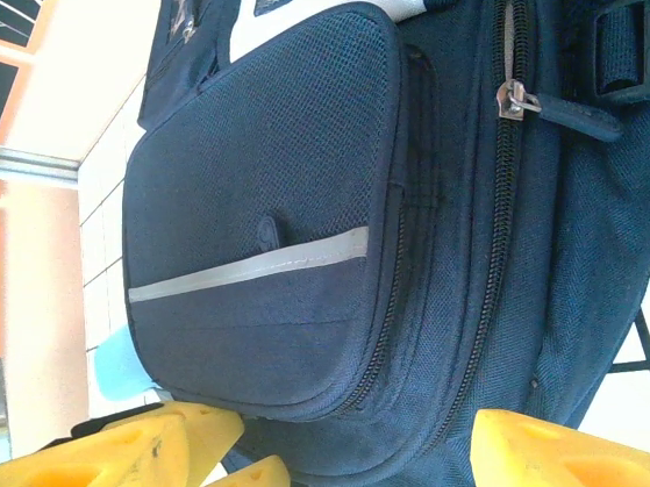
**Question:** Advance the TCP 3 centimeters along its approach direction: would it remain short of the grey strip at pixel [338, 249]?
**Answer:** Yes

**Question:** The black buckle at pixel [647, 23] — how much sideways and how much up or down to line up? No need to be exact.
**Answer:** About 10 centimeters to the right and 8 centimeters up.

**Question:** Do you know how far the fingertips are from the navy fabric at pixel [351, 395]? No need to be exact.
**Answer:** 6 centimeters away.

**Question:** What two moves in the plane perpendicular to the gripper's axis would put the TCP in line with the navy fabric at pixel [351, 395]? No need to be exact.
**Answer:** In the gripper's frame, pointing the fingers straight at the navy fabric at pixel [351, 395] calls for a shift of 1 centimeter to the right and 4 centimeters down.

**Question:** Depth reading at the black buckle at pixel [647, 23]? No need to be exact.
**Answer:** Estimated at 14 centimeters.

